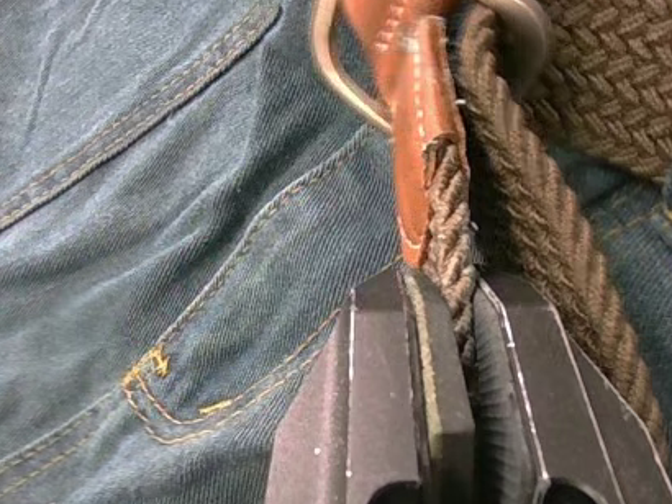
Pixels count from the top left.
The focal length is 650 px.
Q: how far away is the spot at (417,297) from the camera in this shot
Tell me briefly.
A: 7.6cm.
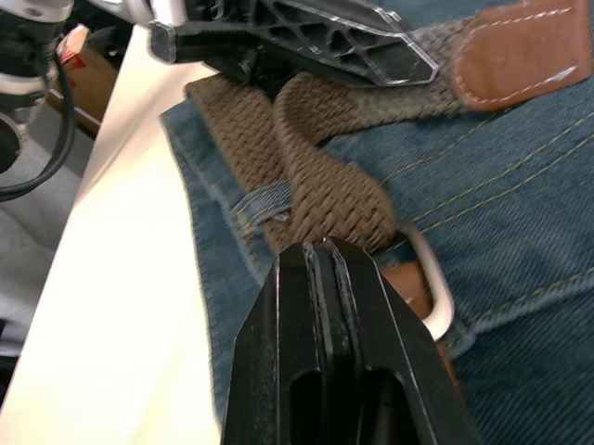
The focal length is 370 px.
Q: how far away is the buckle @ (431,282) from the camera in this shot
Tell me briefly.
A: 8.8cm.
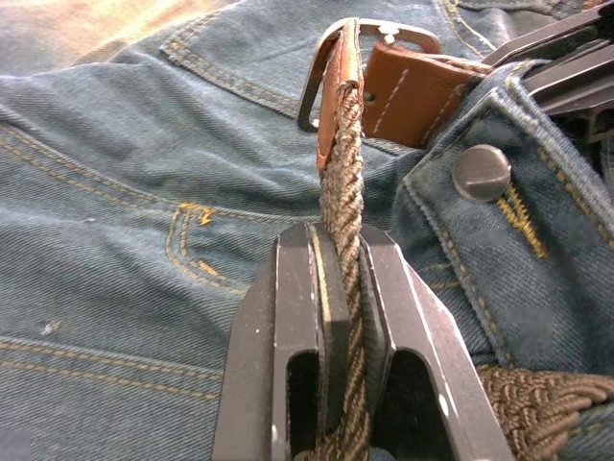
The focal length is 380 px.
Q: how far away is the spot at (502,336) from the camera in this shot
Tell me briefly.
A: 9.2cm.
